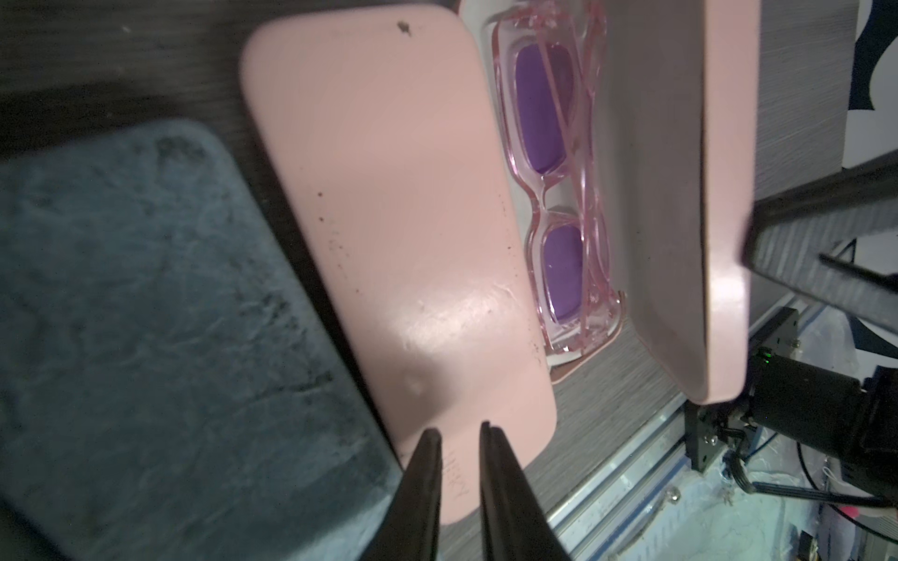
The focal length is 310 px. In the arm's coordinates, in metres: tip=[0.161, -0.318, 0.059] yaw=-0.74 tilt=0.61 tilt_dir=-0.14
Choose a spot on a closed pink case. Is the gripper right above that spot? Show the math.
Closed pink case: at (388, 218)
Spot straight below the gripper: (441, 430)
Gap right in the picture ≈ -0.016 m
Gap up in the picture ≈ 0.065 m
Picture right, in the arm's axes = (cos(yaw), sin(yaw)) = (cos(-0.74), sin(-0.74)) = (0.738, -0.674)
Picture up, in the arm's axes = (-sin(yaw), cos(yaw)) = (0.674, 0.738)
Move = gap right × picture right + gap up × picture up = -0.016 × (0.738, -0.674) + 0.065 × (0.674, 0.738) = (0.032, 0.059) m
New position = tip + move = (0.161, -0.318) + (0.032, 0.059) = (0.193, -0.259) m
Length of the move = √(0.032² + 0.059²) = 0.067 m
Lined up (within 0.02 m)? 0.067 ≥ 0.02, so no
